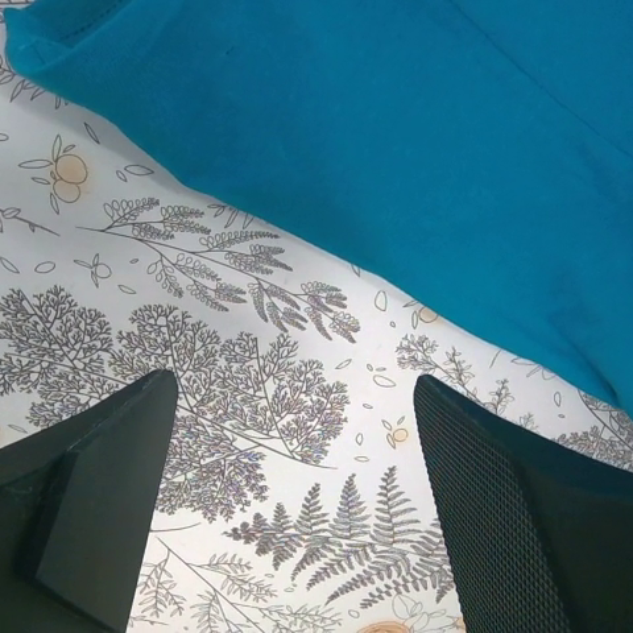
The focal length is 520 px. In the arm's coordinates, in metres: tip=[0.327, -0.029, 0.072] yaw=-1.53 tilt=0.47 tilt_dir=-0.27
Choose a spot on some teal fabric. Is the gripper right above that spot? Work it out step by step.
Teal fabric: at (514, 158)
Going straight down, the gripper lands at: (270, 305)
Error right in the image ≈ 0.085 m
Error up in the image ≈ 0.057 m
Image right, in the arm's axes = (cos(yaw), sin(yaw)) = (cos(-1.53), sin(-1.53)) = (0.041, -0.999)
Image up, in the arm's axes = (-sin(yaw), cos(yaw)) = (0.999, 0.041)
Move = error right * image right + error up * image up = 0.085 * (0.041, -0.999) + 0.057 * (0.999, 0.041) = (0.060, -0.083) m
New position = tip + move = (0.327, -0.029) + (0.060, -0.083) = (0.387, -0.112) m
Length of the move = sqrt(0.060^2 + (-0.083)^2) = 0.102 m
Lined up (within 0.02 m)? 0.102 >= 0.02, so no
